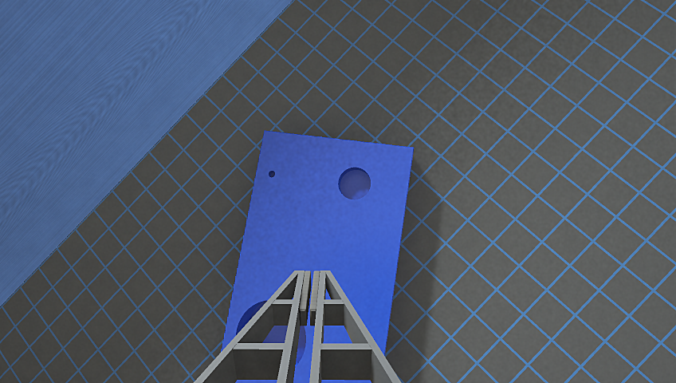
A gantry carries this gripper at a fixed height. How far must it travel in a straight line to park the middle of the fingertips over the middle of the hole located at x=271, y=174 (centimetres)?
8
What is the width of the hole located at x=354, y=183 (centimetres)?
2
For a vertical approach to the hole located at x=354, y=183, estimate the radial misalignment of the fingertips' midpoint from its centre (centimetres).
5
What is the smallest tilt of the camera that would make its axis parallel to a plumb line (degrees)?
13
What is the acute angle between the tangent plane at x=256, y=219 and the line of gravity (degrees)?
90
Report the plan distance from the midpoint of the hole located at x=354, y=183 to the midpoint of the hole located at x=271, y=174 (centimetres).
6
